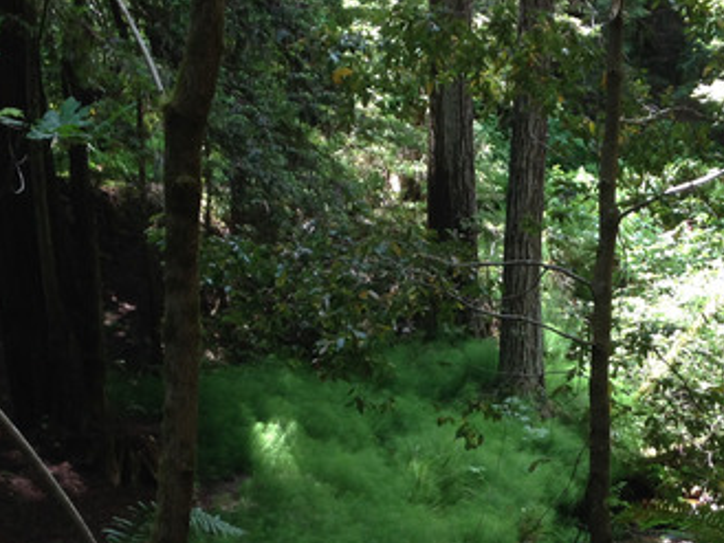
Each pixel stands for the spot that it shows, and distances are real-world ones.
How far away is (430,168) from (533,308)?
4.15 metres

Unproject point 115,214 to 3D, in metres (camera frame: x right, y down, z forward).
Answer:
(-3.02, -0.67, 14.80)

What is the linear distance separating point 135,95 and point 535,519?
477 cm

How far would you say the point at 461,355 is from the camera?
42.6 ft

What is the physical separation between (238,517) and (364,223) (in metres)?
3.19

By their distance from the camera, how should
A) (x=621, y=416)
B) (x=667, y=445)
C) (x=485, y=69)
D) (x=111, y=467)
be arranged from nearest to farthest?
(x=485, y=69) → (x=667, y=445) → (x=111, y=467) → (x=621, y=416)

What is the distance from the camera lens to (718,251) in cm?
1697

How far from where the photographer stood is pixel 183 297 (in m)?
2.48

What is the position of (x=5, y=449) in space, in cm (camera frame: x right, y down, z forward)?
(-289, 145, 953)

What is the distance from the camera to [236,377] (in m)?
10.9

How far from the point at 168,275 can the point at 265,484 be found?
703cm

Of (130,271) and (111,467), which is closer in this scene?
(111,467)

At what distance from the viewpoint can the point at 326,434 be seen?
10337 millimetres

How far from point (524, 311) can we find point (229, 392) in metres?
2.82

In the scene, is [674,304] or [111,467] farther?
[674,304]

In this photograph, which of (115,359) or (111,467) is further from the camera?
(115,359)

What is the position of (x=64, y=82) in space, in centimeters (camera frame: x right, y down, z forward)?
(-201, -126, 827)

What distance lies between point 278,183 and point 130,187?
544cm

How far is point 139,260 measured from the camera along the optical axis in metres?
14.0

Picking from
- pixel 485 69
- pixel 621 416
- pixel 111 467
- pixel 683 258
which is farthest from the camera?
pixel 683 258

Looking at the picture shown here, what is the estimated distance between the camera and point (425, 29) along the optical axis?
232 inches

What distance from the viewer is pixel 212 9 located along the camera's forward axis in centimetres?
246

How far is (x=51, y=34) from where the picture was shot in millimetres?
7311
